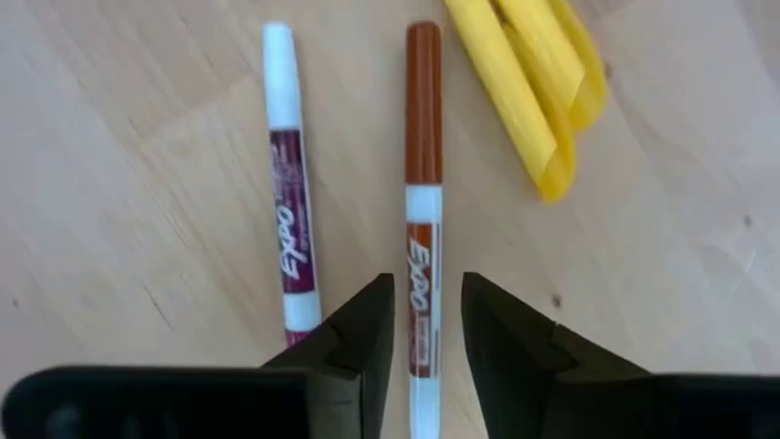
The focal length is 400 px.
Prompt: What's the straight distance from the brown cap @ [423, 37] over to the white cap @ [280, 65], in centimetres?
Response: roughly 4.2 cm

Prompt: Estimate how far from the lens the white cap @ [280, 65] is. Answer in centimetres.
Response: Approximately 11.5 cm.

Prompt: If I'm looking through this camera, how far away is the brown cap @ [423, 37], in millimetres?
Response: Its depth is about 112 mm.

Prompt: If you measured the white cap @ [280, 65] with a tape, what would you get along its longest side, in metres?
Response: That's around 0.030 m.

